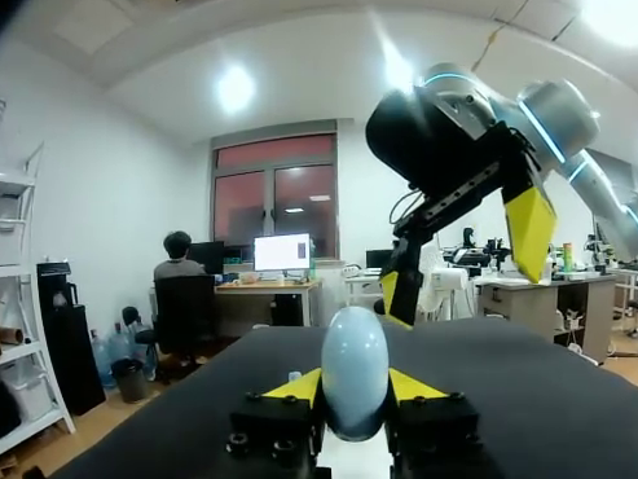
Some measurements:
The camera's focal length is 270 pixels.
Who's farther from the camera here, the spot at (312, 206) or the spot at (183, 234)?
The spot at (312, 206)

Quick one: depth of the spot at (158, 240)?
250 centimetres

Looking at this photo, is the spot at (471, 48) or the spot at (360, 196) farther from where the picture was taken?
The spot at (360, 196)

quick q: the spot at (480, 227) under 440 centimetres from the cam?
Yep

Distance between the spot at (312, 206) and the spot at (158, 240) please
169 centimetres

